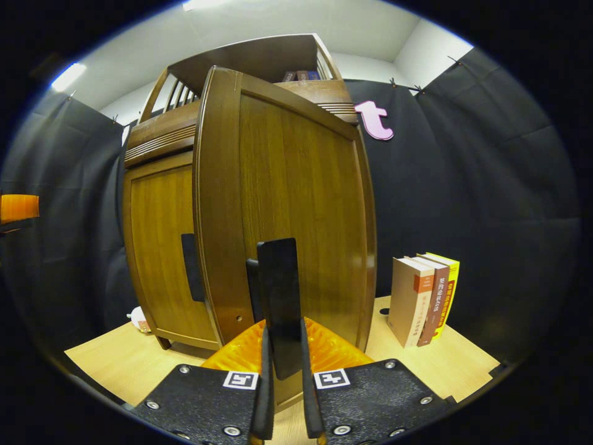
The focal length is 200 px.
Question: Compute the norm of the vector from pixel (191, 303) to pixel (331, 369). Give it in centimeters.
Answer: 43.2

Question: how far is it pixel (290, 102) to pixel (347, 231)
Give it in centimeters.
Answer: 24.0

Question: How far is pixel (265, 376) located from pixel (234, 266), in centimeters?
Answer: 11.1

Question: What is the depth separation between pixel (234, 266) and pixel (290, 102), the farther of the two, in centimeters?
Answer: 6.3

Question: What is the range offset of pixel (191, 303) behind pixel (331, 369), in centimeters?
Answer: 31.2

